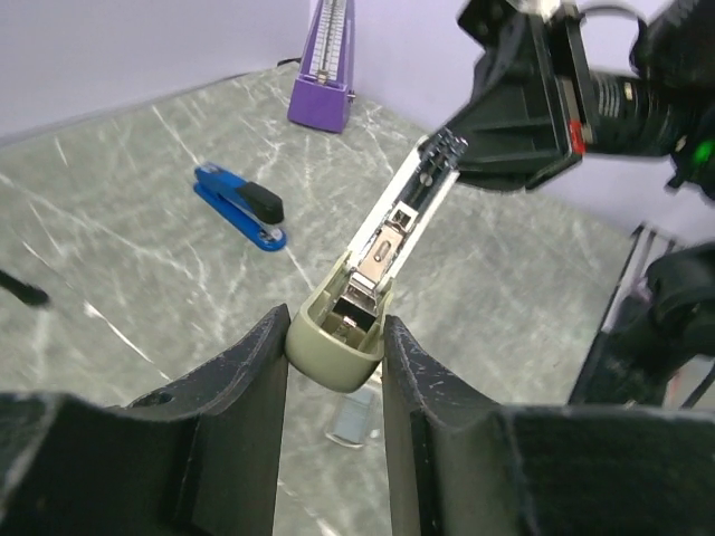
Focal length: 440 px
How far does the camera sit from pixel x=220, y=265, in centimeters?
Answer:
Roughly 48.8 centimeters.
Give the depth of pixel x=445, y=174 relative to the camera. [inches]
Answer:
It's 9.2 inches away.
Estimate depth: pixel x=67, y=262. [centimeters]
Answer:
Maybe 45.4 centimeters.
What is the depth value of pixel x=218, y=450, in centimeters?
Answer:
The depth is 6.7 centimeters.
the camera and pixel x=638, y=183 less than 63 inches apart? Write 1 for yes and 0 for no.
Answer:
1
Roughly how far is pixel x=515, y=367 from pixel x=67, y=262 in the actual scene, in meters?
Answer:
0.485 meters or so.
